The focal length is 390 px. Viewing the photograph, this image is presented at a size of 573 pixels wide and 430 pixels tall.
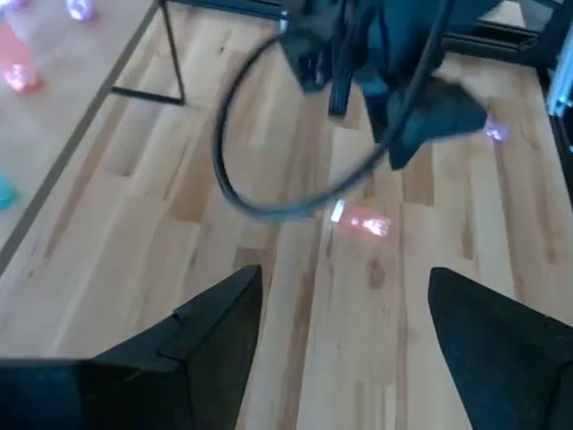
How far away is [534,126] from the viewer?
1.750 feet

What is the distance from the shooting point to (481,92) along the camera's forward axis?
56.1cm

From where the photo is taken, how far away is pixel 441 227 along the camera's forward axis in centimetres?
44.3

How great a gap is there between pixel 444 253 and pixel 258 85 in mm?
334

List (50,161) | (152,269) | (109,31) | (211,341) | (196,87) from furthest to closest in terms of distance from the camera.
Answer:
1. (196,87)
2. (152,269)
3. (109,31)
4. (50,161)
5. (211,341)

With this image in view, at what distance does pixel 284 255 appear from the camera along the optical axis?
41.8cm

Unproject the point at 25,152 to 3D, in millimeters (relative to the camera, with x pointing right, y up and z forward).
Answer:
(-183, 44, 286)

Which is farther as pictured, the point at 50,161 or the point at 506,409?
the point at 50,161

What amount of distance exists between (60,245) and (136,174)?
0.108 meters

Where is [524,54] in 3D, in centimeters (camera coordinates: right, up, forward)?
(38.2, 25.8, 58.8)

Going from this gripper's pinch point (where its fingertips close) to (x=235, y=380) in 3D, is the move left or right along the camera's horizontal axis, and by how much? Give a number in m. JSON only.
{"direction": "left", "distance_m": 0.030}

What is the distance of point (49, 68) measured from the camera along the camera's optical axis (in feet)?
1.072

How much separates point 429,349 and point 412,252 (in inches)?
4.15

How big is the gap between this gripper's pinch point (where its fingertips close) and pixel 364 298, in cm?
30.3

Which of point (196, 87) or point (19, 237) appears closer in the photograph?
point (19, 237)

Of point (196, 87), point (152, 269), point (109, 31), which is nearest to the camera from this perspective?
point (109, 31)

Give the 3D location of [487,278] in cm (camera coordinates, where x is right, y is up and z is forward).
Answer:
(22.5, -7.1, 41.2)

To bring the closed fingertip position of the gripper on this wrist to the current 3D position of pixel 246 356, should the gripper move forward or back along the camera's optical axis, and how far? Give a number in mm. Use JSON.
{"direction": "back", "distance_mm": 18}

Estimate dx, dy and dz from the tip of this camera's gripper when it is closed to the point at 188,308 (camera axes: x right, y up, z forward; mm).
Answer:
(-39, 1, -30)

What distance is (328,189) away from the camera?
0.459 meters

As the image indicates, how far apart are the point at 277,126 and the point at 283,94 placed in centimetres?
5.8

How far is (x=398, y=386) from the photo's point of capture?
35.7 cm

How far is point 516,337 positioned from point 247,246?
0.365 metres

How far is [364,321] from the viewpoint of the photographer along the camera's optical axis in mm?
385

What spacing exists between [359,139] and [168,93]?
0.260m

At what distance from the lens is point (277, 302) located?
392mm

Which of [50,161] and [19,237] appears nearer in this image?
[19,237]
